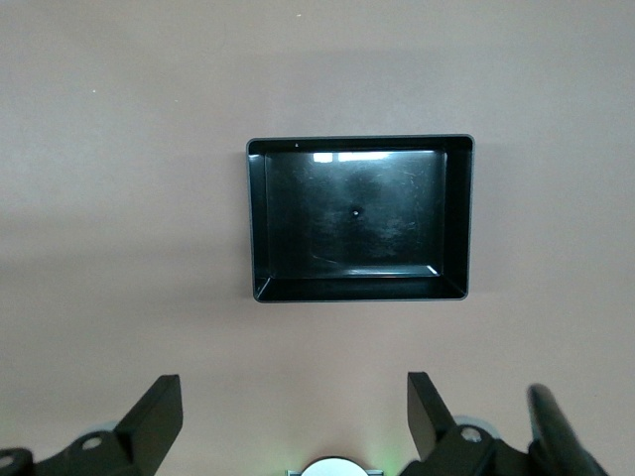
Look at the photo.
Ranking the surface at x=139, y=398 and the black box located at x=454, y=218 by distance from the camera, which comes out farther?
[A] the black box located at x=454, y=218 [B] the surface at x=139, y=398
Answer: [B]
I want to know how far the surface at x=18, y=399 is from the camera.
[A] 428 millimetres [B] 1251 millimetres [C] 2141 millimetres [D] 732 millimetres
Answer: [D]
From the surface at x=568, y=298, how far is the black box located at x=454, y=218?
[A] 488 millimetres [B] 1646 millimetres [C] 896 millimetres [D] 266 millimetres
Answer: [D]
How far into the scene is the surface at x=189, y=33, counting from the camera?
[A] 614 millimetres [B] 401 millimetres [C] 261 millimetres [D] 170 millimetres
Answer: [A]
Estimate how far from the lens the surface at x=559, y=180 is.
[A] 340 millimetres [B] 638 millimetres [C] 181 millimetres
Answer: [B]
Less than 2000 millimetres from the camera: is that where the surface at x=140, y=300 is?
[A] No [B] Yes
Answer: [B]
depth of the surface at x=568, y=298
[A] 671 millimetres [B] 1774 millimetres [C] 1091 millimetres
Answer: [A]
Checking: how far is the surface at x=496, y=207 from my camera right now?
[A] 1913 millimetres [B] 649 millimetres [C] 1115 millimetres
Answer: [B]
